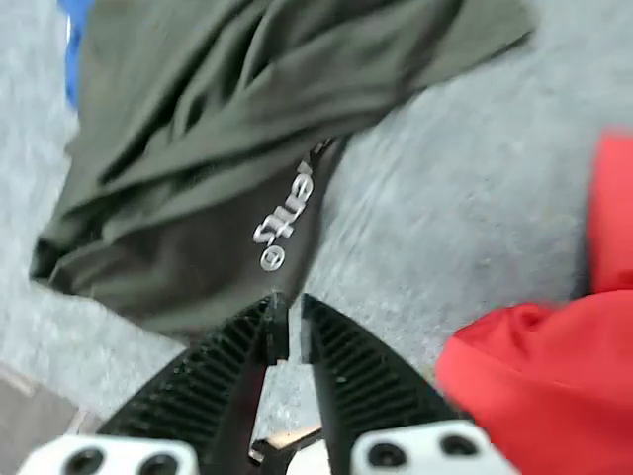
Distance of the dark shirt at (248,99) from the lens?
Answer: Approximately 19.9 cm.
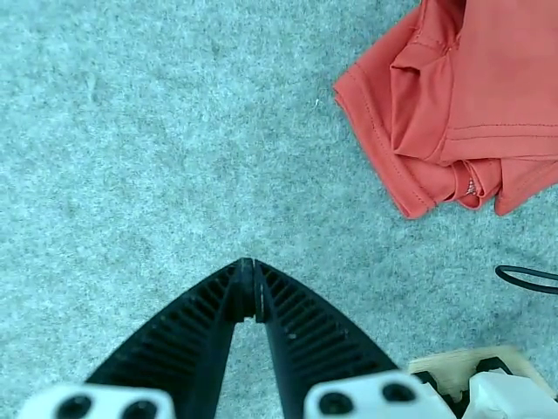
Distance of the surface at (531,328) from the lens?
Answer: Approximately 28.4 cm.
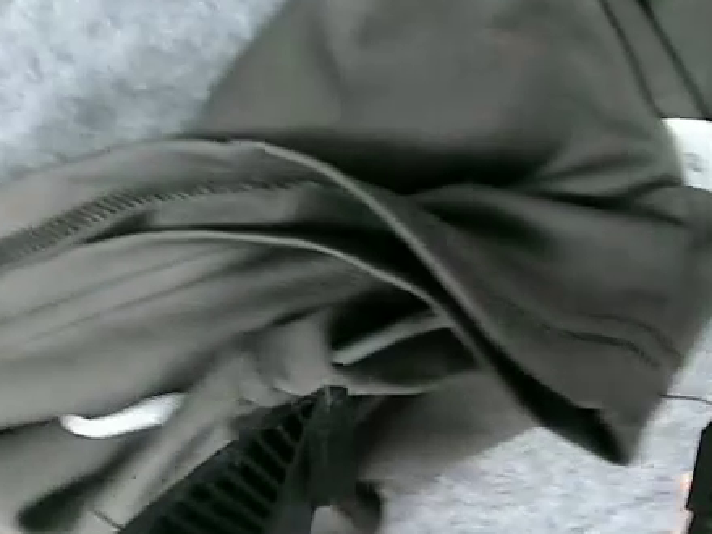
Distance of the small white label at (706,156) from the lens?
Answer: Approximately 16.8 cm.
